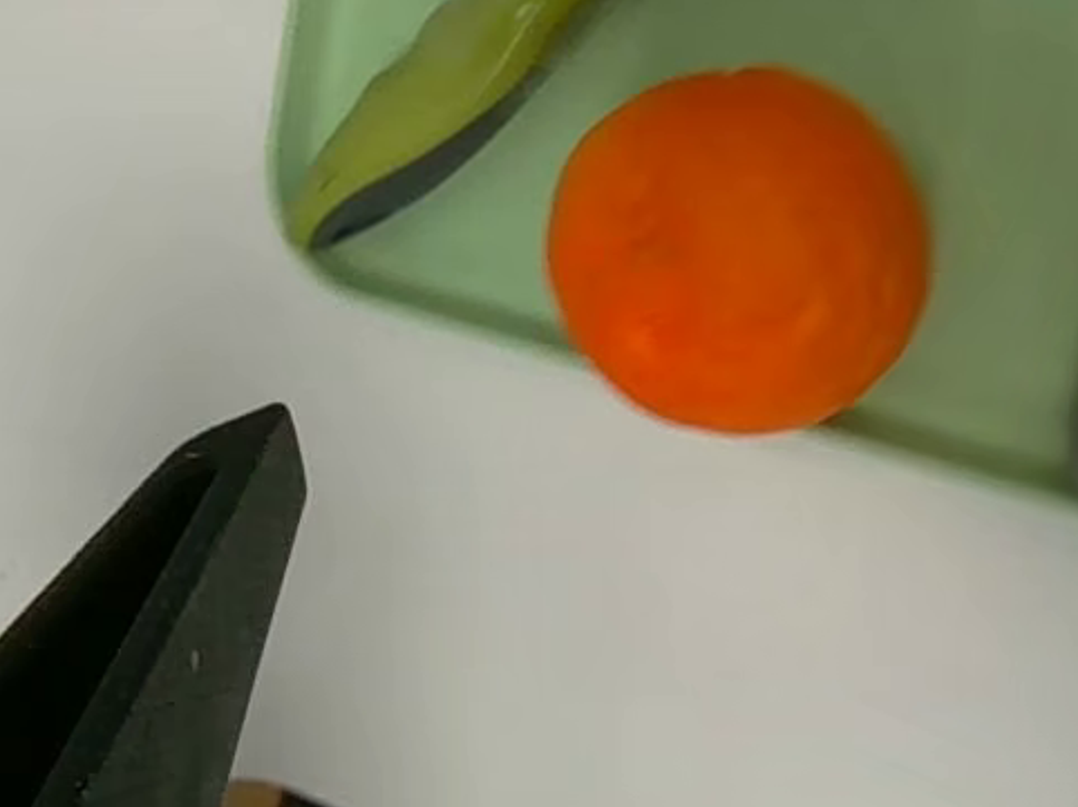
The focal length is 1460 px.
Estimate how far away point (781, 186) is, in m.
0.265
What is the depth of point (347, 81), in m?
0.375
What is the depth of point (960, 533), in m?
0.328
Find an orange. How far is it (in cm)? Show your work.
Position in the image: (736, 200)
Edges: (551, 271), (927, 234)
Span in pixels = √((927 - 551)² + (271 - 234)²) = 378 px
Real span ≈ 7.4 cm
Depth = focal length × real span / span in pixels = 1460 × 7.4 / 378 = 28.6 cm
